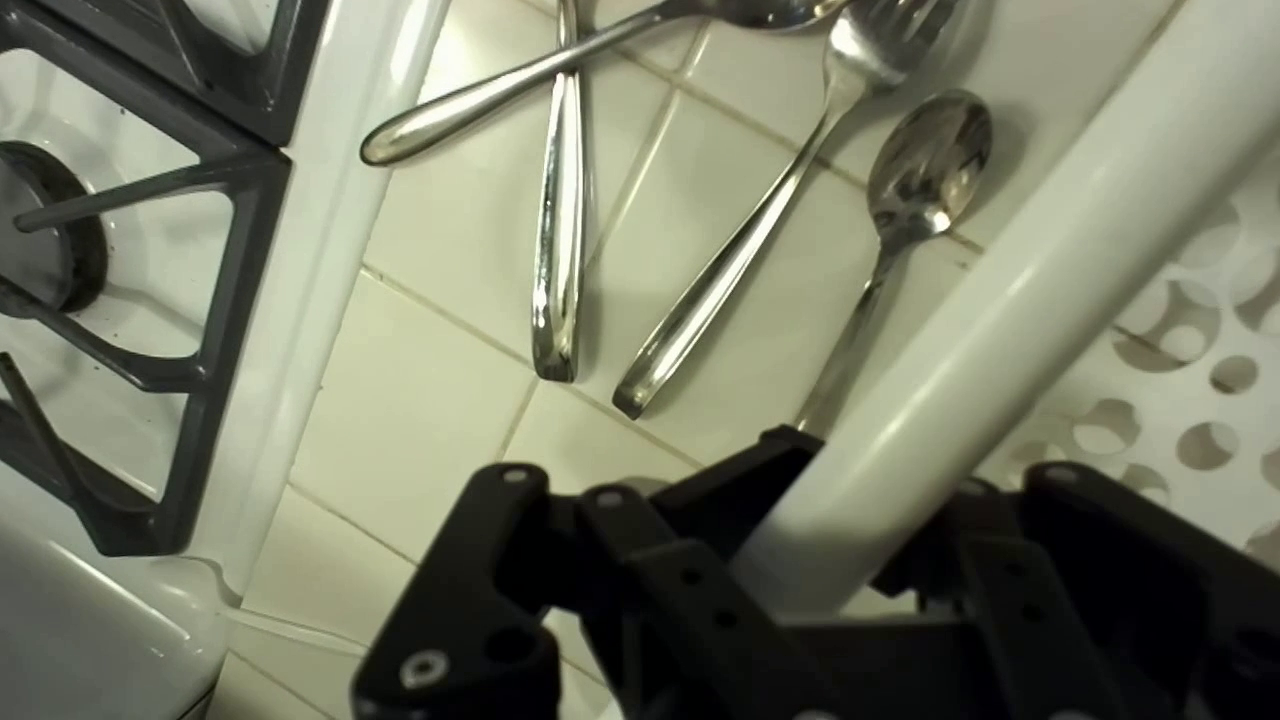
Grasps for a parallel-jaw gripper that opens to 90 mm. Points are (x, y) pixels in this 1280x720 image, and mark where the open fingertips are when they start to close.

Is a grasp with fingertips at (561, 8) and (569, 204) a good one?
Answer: No

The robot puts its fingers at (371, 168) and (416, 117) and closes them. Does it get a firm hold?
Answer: No

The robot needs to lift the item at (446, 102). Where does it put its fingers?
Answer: [[411, 39], [440, 216]]

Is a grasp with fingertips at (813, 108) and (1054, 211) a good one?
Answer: Yes

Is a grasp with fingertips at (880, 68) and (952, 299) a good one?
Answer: No

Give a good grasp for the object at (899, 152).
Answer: [[820, 139], [1036, 191]]

